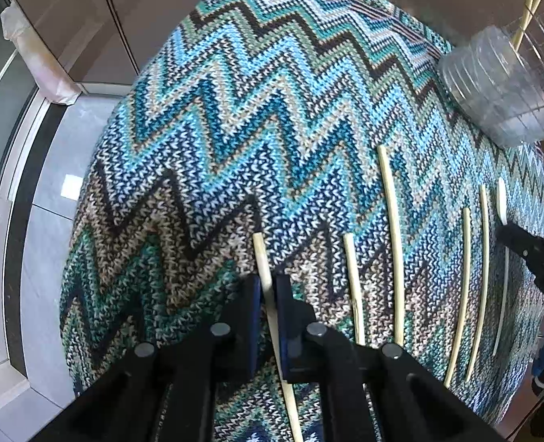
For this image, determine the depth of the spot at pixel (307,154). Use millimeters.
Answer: That's 133 mm.
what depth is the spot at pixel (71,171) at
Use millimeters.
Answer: Approximately 529 mm.
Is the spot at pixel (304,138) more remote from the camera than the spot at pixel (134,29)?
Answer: no
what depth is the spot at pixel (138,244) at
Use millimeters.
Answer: Somewhere near 111 mm.
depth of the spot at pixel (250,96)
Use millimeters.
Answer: It's roughly 129 mm from the lens.
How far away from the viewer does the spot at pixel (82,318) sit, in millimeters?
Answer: 101 mm or so.
